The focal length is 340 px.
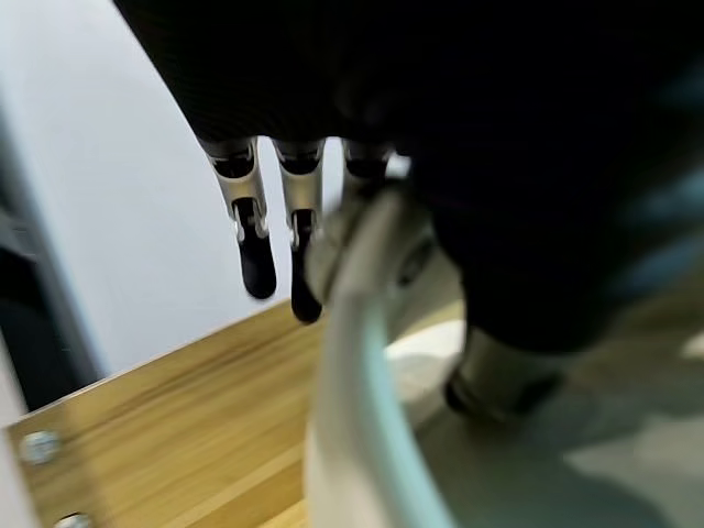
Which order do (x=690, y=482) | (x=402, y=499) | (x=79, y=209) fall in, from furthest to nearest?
(x=79, y=209) > (x=690, y=482) > (x=402, y=499)

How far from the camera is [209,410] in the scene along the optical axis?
132 mm

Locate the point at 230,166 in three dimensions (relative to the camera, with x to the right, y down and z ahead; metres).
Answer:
(-0.045, -0.042, 0.120)

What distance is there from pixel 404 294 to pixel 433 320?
54 mm

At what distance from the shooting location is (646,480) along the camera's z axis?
110 millimetres

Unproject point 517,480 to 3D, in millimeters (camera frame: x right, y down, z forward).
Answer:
(50, 61, 107)

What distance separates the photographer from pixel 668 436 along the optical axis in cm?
11.0

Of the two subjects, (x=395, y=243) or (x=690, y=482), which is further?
(x=690, y=482)

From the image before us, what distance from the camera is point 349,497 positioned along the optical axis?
0.225 feet

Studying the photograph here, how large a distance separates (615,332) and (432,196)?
117 mm

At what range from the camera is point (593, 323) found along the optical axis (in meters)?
0.079

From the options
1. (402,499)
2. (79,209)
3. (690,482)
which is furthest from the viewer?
(79,209)

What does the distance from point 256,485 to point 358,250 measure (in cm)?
10.3

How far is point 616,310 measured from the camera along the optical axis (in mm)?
77

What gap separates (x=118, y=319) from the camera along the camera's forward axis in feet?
0.572

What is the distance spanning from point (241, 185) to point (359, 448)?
11.1cm

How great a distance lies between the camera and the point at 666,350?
12.3 cm

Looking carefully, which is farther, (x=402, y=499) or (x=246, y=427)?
(x=246, y=427)

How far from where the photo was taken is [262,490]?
0.126 metres

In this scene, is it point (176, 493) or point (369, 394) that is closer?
point (369, 394)

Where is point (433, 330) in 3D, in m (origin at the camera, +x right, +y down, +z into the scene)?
(0.029, 0.017, 0.133)

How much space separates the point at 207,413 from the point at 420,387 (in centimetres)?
8.2
